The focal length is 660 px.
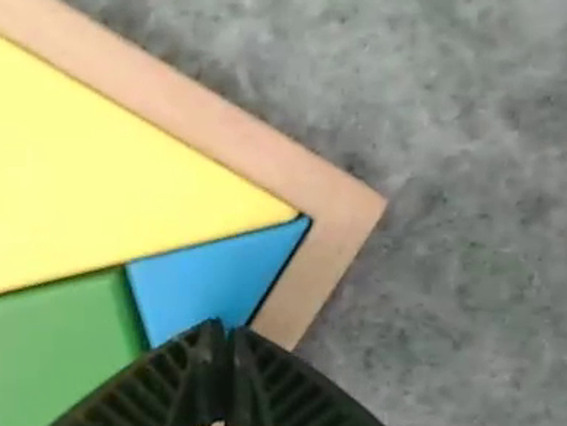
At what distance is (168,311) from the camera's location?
129 mm

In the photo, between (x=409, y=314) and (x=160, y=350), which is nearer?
(x=160, y=350)

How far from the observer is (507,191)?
13.2 centimetres

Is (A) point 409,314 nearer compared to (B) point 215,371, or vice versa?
(B) point 215,371

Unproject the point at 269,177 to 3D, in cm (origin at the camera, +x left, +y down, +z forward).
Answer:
(0.3, -0.6, 12.3)

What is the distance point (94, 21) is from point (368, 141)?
0.183 feet

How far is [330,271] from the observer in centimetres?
12.8

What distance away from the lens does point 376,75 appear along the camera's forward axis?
0.126 m

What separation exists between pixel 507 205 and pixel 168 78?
7.0cm

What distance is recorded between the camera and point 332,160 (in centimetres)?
12.9

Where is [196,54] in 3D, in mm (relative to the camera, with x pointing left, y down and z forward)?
(16, -29, 123)

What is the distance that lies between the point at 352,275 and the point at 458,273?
21mm

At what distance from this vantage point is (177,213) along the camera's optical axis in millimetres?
124

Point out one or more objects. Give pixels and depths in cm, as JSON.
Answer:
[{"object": "blue triangle", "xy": [209, 278], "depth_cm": 12.8}, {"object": "green square", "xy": [34, 355], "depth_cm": 12.8}, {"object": "yellow triangle", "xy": [13, 166], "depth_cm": 12.1}, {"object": "tray", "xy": [335, 213], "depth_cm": 12.5}]

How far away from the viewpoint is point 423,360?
0.140 meters

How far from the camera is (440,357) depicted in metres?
0.140

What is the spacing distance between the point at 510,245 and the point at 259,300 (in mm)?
51

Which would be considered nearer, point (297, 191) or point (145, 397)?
point (145, 397)
